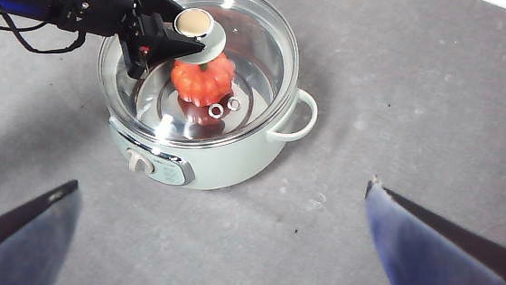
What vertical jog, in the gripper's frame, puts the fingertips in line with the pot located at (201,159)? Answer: Go 5.3 inches down.
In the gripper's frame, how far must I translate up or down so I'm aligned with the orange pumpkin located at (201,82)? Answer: It's 3.0 inches down in the gripper's frame.
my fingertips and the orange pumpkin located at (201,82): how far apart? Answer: That's about 15.0 inches.
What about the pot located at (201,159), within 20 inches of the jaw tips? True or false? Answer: true
